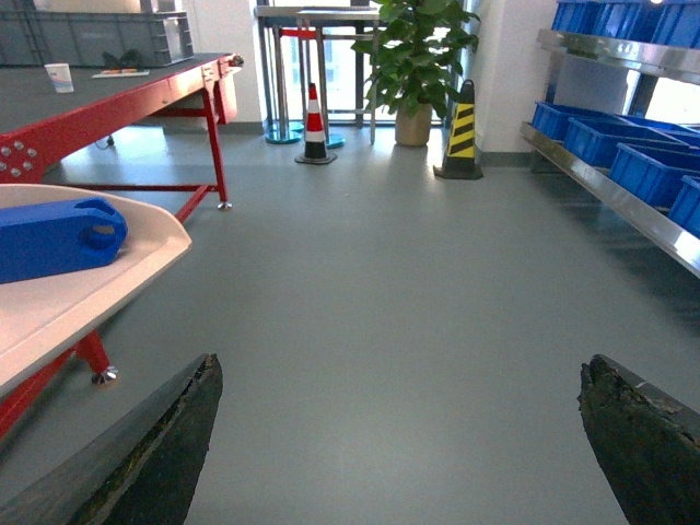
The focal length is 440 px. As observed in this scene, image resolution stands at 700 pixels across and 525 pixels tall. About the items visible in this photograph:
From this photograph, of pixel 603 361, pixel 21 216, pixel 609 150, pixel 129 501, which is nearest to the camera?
pixel 129 501

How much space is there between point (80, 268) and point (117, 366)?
4.238ft

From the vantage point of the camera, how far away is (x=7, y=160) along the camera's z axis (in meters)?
1.000

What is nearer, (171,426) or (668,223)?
(171,426)

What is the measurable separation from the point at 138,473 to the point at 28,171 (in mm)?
1272

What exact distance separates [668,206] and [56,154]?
2.049 m

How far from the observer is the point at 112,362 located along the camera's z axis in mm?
1435

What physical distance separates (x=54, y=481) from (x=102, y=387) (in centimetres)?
151.8

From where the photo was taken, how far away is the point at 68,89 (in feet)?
4.759

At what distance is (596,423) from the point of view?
9.0 cm

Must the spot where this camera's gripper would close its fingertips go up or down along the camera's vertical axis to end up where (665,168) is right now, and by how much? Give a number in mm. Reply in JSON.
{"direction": "up", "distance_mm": 406}

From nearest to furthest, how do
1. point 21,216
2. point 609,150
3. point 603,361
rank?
point 603,361 < point 21,216 < point 609,150

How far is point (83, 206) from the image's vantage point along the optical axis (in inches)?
12.65

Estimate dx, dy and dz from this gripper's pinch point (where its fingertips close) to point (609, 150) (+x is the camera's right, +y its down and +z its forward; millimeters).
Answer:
(1149, -587, 1919)

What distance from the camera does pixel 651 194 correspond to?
5.499 feet

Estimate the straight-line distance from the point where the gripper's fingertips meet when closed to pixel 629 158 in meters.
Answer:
2.113

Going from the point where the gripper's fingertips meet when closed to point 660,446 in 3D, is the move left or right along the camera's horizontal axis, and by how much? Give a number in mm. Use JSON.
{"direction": "right", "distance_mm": 42}

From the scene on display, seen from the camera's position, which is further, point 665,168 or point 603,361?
point 665,168

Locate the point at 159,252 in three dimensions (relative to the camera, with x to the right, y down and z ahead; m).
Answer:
(-0.154, -0.015, 0.335)

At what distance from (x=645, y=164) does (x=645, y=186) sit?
8.9 cm

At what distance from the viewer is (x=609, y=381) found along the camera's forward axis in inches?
3.43

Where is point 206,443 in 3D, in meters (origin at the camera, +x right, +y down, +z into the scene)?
(-0.033, 0.036, 0.092)

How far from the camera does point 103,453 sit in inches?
2.70

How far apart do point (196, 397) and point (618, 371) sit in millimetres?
85

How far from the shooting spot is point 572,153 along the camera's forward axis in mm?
2229

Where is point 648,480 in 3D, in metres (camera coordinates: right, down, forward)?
(0.051, 0.037, 0.077)
